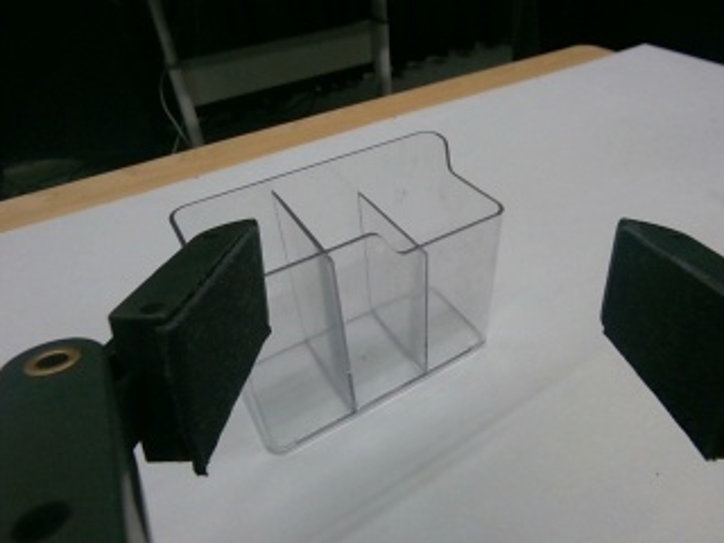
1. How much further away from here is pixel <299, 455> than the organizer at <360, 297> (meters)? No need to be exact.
0.03 meters
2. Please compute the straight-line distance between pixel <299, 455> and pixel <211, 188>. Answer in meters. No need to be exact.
0.26 meters
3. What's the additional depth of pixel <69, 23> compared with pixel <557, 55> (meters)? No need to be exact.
0.86 meters
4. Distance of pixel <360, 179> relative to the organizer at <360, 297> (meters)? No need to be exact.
0.07 meters
